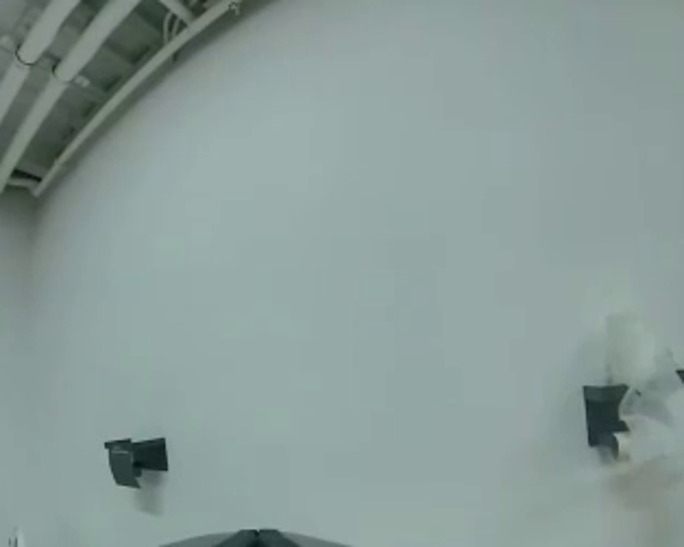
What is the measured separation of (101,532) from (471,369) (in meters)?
1.323

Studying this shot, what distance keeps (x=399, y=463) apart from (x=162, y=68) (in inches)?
67.66

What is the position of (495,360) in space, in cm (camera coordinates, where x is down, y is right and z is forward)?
(13.6, 26.7, 55.1)

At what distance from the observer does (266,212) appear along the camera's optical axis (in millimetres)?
818

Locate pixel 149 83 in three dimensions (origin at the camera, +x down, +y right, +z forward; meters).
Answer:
(-0.912, -0.796, 1.305)

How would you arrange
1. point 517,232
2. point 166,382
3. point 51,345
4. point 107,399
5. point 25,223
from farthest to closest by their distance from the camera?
point 25,223 > point 51,345 > point 107,399 > point 166,382 > point 517,232

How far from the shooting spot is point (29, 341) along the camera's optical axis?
122.4 centimetres

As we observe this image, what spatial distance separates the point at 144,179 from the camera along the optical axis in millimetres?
1087

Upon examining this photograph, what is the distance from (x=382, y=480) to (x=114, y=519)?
37.96 inches

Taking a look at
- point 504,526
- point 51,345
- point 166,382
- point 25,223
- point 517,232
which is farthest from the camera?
point 25,223

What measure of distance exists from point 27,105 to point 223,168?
4.980ft

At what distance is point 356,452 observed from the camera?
1.880 ft

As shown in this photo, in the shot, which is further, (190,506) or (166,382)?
(166,382)

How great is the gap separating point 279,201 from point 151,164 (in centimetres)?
64.2

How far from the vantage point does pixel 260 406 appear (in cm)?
67.1

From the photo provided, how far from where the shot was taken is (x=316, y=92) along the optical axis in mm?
875

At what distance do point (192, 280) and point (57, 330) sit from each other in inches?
35.55

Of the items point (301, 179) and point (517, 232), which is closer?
point (517, 232)

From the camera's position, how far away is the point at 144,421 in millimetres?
780

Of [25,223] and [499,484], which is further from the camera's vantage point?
[25,223]

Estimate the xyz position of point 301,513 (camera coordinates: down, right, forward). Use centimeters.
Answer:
(49.1, -6.3, 56.1)

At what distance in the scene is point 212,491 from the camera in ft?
2.105

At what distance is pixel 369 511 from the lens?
1.729ft
